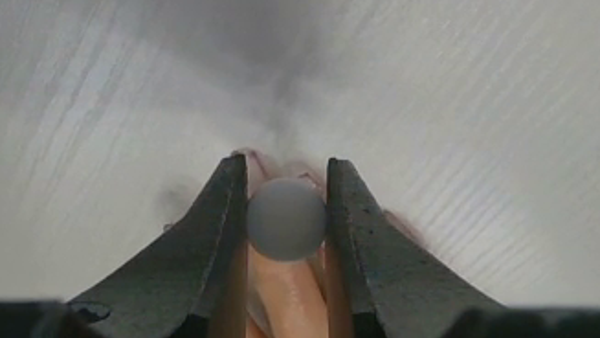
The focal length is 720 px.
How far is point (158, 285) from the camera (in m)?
0.08
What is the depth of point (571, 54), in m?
0.15
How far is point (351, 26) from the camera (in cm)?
14.7
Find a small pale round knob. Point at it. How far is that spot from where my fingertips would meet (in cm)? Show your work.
Where the fingertips would meet: at (289, 171), depth ~ 14.9 cm
Small pale round knob: at (287, 210), depth ~ 12.7 cm
Forward = object depth - fingertip depth = 12.7 - 14.9 = -2.2 cm
Right of the fingertips ~ 0.0 cm
Down from the fingertips ~ 0.4 cm
Total distance = sqrt(forward**2 + right**2 + down**2) = sqrt((-2.2)**2 + 0.0**2 + 0.4**2) = 2.2 cm
